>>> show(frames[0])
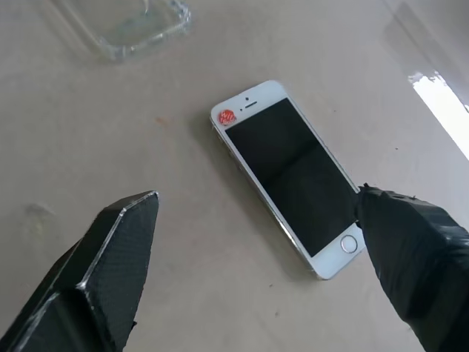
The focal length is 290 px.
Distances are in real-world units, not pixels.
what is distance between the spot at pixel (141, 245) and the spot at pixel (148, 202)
1.4 centimeters
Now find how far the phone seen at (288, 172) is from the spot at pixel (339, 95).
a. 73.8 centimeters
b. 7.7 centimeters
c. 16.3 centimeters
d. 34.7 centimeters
b. 7.7 centimeters
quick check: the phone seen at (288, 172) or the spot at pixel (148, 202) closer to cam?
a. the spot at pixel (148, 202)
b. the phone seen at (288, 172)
a. the spot at pixel (148, 202)
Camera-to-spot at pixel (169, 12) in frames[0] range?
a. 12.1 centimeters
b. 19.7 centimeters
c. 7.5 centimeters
b. 19.7 centimeters
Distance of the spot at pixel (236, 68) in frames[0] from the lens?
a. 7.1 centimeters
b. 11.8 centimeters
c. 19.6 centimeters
c. 19.6 centimeters
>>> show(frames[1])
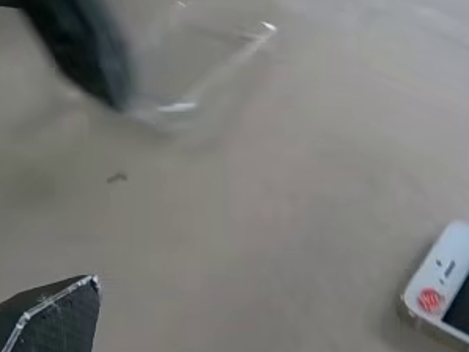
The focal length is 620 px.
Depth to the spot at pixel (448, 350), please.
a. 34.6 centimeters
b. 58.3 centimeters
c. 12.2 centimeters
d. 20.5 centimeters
d. 20.5 centimeters
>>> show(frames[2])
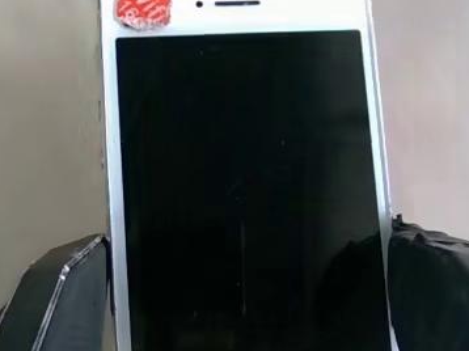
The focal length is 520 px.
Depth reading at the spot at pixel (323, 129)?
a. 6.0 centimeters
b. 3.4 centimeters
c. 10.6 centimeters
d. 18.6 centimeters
c. 10.6 centimeters
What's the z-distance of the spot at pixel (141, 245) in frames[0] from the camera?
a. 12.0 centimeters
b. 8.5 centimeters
b. 8.5 centimeters
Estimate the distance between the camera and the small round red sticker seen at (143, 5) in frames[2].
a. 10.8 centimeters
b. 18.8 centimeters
a. 10.8 centimeters
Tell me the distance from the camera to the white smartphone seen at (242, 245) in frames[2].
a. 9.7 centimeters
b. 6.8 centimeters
a. 9.7 centimeters
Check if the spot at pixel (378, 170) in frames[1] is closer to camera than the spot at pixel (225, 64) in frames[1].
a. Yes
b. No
a. Yes
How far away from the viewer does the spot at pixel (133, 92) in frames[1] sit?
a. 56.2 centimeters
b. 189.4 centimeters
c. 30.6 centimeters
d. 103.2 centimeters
c. 30.6 centimeters
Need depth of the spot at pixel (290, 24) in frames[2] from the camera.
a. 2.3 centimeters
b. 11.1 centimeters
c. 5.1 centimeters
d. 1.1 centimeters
b. 11.1 centimeters
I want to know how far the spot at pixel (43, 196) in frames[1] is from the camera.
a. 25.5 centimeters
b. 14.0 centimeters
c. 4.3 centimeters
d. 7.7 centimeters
a. 25.5 centimeters
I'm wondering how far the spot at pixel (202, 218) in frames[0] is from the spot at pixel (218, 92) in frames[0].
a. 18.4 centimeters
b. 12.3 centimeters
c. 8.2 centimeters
c. 8.2 centimeters
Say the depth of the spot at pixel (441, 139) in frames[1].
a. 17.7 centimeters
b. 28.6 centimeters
b. 28.6 centimeters
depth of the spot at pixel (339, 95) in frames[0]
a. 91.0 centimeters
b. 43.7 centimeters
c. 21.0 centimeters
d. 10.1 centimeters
c. 21.0 centimeters
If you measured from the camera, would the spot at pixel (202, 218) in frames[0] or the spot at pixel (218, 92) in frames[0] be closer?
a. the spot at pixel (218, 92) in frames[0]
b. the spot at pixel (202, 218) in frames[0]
b. the spot at pixel (202, 218) in frames[0]
